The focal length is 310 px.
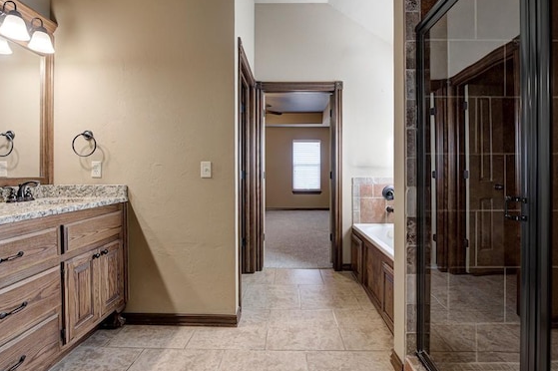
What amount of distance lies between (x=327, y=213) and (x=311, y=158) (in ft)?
5.83

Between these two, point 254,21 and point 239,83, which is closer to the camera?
point 239,83

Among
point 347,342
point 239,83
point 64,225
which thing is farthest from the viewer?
point 239,83

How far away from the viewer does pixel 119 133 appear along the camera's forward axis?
226cm

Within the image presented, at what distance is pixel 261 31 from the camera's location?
347cm

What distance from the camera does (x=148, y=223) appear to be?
2.27 meters

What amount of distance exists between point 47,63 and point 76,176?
831mm

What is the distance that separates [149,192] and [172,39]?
3.68 feet

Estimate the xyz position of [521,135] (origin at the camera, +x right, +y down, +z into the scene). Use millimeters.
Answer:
(795, -166, 995)

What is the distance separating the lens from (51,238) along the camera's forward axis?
5.30ft

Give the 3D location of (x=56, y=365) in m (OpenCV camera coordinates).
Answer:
(-1.27, 1.03, 1.84)

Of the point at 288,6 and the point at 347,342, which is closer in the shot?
the point at 347,342

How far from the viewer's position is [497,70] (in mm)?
1288

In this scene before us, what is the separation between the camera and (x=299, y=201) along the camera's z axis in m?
9.15

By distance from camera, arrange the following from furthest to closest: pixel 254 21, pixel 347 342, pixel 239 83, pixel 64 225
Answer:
pixel 254 21
pixel 239 83
pixel 347 342
pixel 64 225

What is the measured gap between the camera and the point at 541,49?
921 millimetres

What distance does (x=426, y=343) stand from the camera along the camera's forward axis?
5.36 feet

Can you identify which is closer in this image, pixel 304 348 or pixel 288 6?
pixel 304 348

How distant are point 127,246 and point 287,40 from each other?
8.84ft

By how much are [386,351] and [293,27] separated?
10.7ft

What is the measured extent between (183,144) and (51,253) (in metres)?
1.01

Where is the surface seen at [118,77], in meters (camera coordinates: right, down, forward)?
(-1.16, -0.79, 2.25)

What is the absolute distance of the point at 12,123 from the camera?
2039 millimetres
